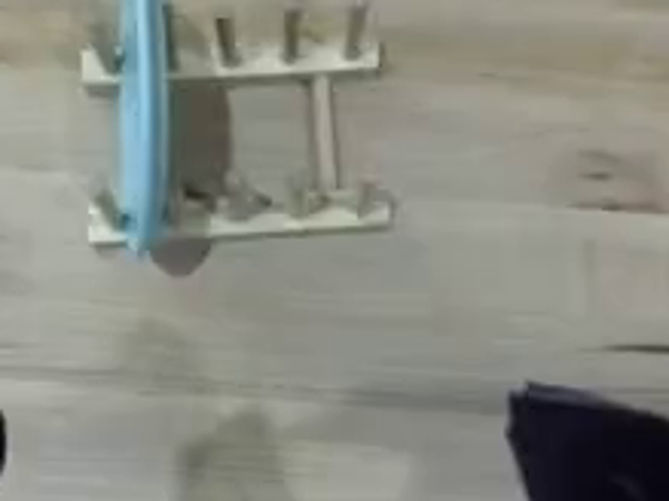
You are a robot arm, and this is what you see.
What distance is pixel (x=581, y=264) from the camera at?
19.2 inches

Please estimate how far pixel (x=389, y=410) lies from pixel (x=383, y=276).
2.3 inches

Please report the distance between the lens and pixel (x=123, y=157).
17.6 inches

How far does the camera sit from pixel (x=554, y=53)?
19.8 inches

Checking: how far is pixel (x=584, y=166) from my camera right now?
19.5 inches

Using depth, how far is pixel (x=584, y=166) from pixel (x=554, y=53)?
2.0 inches

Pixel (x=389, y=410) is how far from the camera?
18.5 inches

